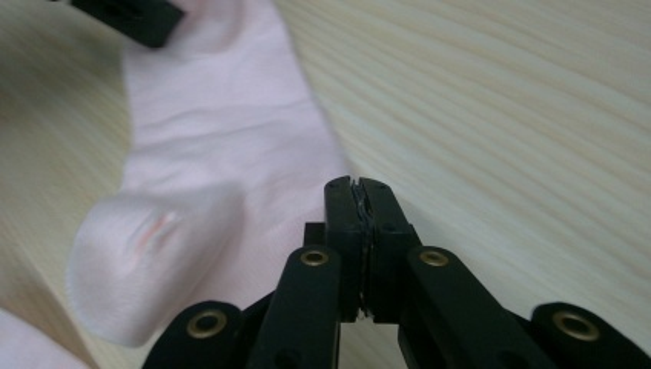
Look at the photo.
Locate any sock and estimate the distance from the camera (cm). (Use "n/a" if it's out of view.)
x=223, y=139, 13.3 cm
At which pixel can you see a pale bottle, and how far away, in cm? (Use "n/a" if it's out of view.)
n/a
